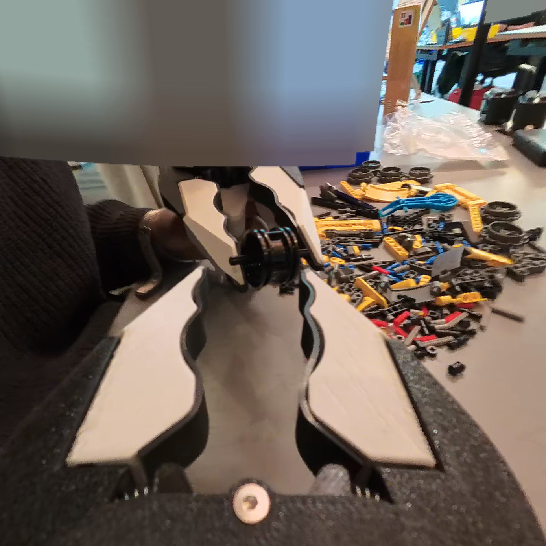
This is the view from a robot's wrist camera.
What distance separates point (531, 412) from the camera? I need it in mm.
186 mm
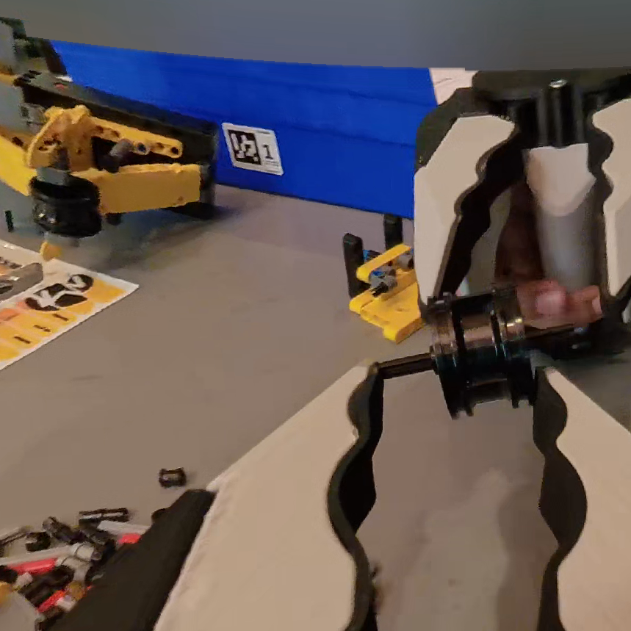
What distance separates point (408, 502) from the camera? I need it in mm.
222 mm
